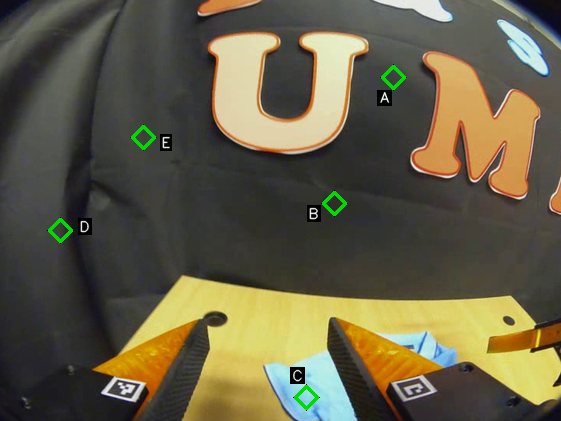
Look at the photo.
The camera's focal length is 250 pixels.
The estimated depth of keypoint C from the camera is 29.2 cm.
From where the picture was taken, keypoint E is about 49.7 cm away.
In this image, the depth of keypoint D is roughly 44.0 cm.
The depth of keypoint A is 37.1 cm.
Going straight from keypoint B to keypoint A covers 31.0 cm.
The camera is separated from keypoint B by 46.7 cm.
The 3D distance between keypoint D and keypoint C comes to 68.6 cm.
